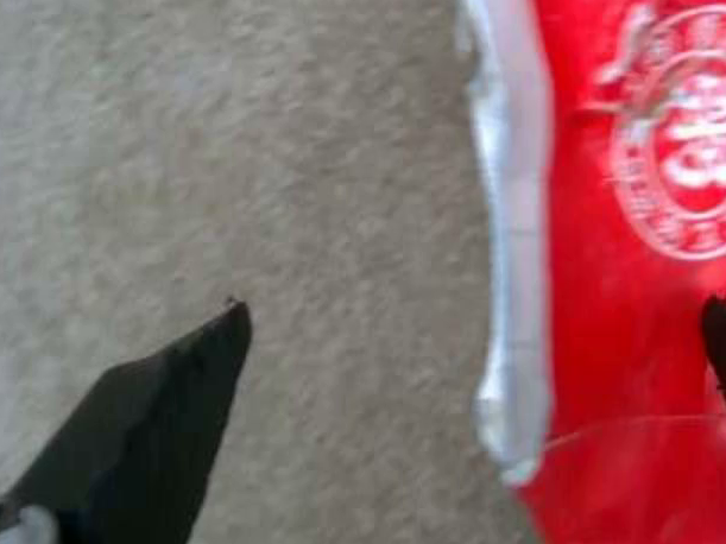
The crushed red-white cup at column 715, row 198 lies at a distance from pixel column 223, row 276 of about 16 cm.
The crushed red-white cup at column 715, row 198 is at a depth of 12 cm.
In this image, the depth of pixel column 178, row 156 is roughly 23 cm.
Pixel column 162, row 143 sits 23 cm from the camera.
Measured from the camera, the closer of pixel column 29, row 261 and pixel column 223, row 276 is pixel column 223, row 276.
The camera's distance to pixel column 669, row 156 comes out to 13 cm.
Looking through the camera, pixel column 193, row 213 is about 22 cm away.
